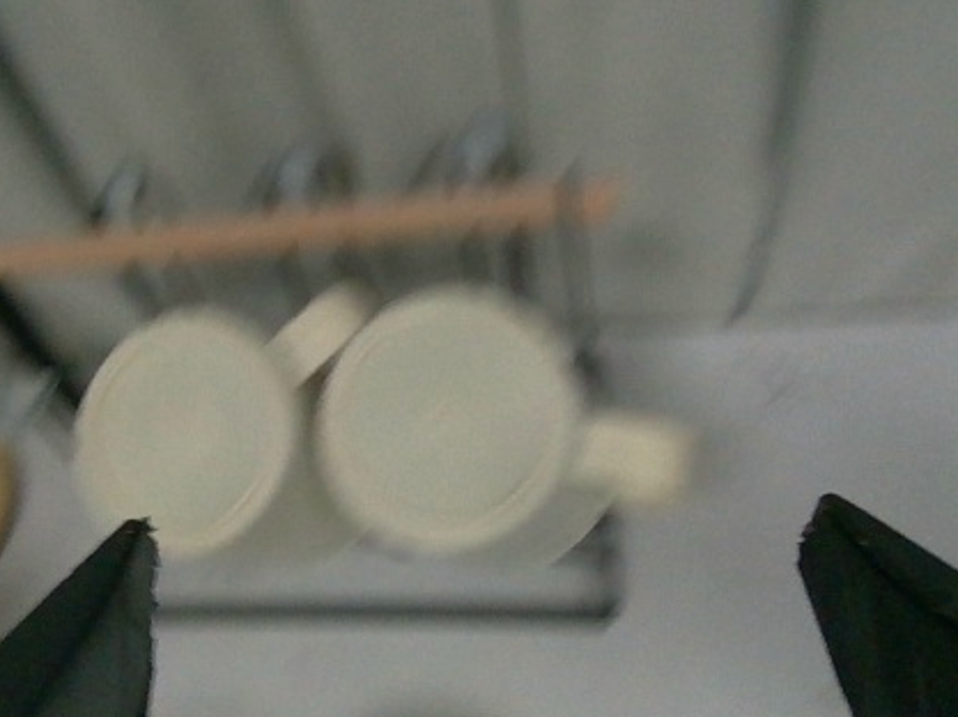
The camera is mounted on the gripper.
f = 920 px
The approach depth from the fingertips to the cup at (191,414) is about 14 cm.
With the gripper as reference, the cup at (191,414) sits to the left.
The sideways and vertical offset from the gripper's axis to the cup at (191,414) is 6 cm left and 9 cm down.
